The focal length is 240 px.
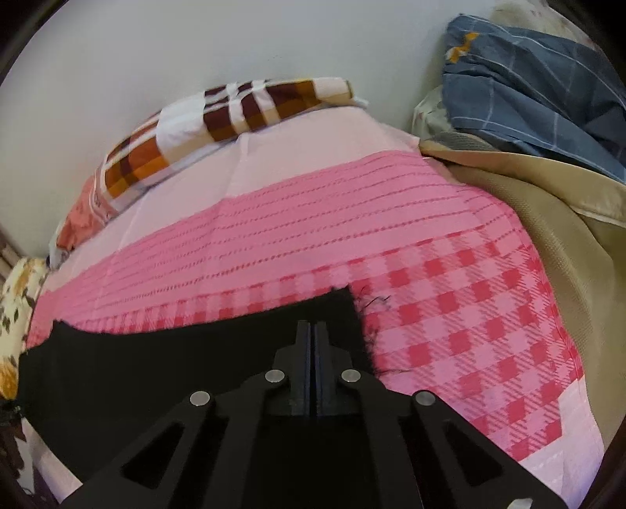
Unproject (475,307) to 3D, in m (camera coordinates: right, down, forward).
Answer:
(0.104, 0.026, 0.125)

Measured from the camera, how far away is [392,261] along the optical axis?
0.163 m

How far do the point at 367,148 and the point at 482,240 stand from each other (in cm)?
17.2

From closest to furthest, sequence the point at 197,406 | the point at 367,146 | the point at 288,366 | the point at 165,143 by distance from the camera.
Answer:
the point at 197,406 → the point at 288,366 → the point at 367,146 → the point at 165,143

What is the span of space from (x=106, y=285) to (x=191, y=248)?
0.644 ft

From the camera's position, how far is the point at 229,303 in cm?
18.6

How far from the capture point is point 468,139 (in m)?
0.270

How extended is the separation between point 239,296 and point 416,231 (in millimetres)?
148

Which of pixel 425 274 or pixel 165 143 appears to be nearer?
pixel 425 274

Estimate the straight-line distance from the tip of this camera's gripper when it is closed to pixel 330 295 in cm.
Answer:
3.6

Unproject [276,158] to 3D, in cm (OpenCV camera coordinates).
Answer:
(-4.6, -14.4, 29.9)

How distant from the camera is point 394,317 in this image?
0.140m

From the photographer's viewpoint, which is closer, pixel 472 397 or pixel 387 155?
pixel 472 397

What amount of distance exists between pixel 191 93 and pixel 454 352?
63.6 cm

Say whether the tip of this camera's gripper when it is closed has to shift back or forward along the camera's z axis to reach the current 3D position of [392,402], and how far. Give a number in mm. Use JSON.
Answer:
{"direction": "back", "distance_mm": 64}

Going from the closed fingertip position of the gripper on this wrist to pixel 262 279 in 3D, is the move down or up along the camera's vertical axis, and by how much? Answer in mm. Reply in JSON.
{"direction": "up", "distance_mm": 26}

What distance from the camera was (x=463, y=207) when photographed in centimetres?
17.3

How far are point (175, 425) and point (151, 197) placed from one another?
47.9 cm

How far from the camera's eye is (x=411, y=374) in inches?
4.62

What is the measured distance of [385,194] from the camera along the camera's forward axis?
0.203 metres

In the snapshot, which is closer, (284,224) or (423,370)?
(423,370)

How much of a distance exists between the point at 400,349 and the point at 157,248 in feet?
0.989

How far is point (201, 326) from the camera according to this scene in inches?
6.83

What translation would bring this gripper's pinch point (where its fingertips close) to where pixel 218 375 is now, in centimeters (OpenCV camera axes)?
(-6.3, 3.7, 1.3)

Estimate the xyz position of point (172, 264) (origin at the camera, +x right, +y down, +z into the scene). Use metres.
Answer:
(-0.156, -0.002, 0.240)

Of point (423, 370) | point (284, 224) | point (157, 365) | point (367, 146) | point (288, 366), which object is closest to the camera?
point (288, 366)

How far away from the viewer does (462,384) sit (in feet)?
0.340
